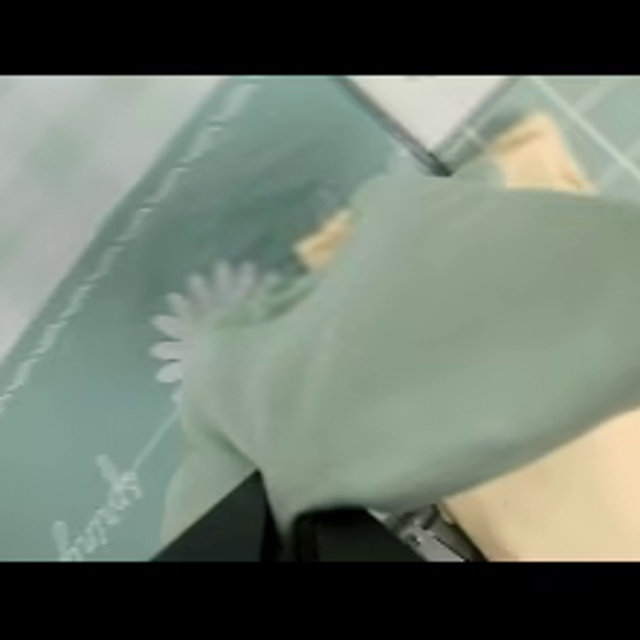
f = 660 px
Input: Camera-to-point (82,447) range in mm? Tell me briefly.
Output: Around 519 mm.
Input: Report the point-to-point distance between point (33,357) and point (337,192). Use mm. Tell me briefly.
Output: 271 mm or so.
Input: Estimate depth: point (305,227). Use mm. Tell me briefly.
Output: The camera is 501 mm from point (305,227).
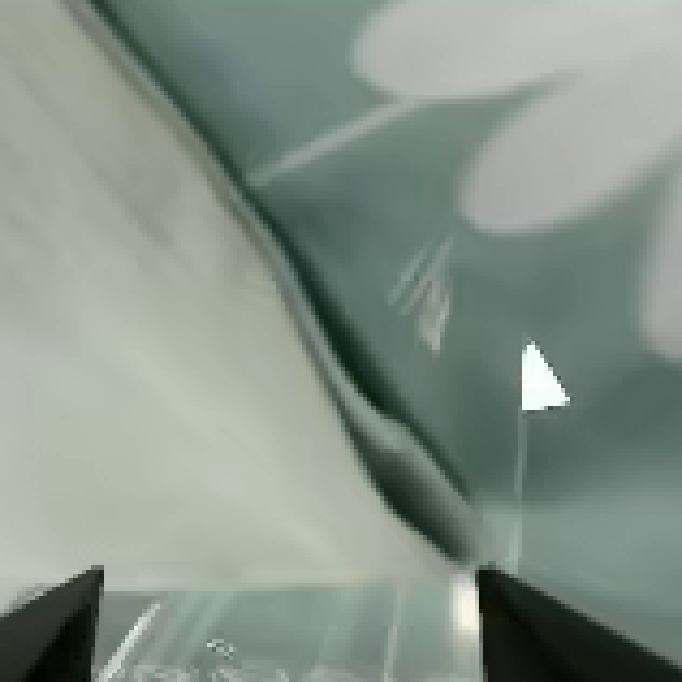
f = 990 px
Input: Camera-to-point (554,619) range in mm? Tell me briefly.
Output: Around 166 mm.
Input: Report the point-to-point distance between point (97,580) and point (511,666). Use mm. Tell me briefly.
Output: 78 mm or so.
Input: Estimate depth: point (515,666). Use mm. Tell me briefly.
Output: The camera is 172 mm from point (515,666).
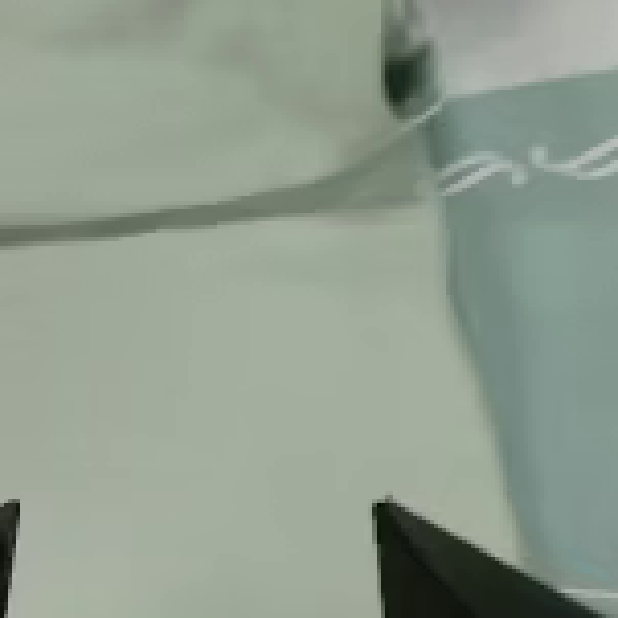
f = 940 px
Input: Camera-to-point (394,108) range in mm? Tell me briefly.
Output: Around 243 mm.
Input: Report the point-to-point distance between point (509,71) and point (2,218). Use mm. Tell me briefly.
Output: 163 mm or so.
Input: Estimate depth: point (509,71). Use mm. Tell me briefly.
Output: The camera is 230 mm from point (509,71).
